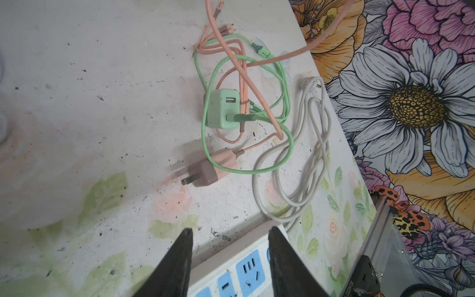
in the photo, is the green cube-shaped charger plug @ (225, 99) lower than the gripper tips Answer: No
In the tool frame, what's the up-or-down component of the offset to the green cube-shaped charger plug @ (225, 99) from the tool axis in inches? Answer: 1.7 up
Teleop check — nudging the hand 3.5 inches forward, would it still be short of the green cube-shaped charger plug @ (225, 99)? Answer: Yes
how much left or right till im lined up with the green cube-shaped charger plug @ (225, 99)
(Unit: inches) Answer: 0.3 left
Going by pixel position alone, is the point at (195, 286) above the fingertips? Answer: No
